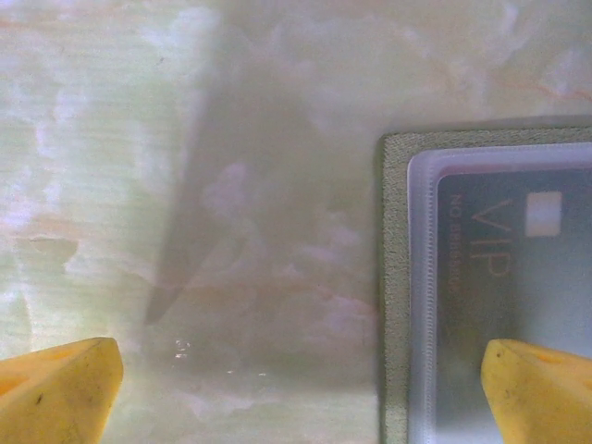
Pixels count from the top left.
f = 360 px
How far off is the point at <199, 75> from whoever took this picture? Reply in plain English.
Estimated at 0.090m.
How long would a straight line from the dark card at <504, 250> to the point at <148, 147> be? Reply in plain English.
0.094m
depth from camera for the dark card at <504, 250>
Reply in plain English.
About 0.092m from the camera.
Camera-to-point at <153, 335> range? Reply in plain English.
Somewhere near 0.098m.
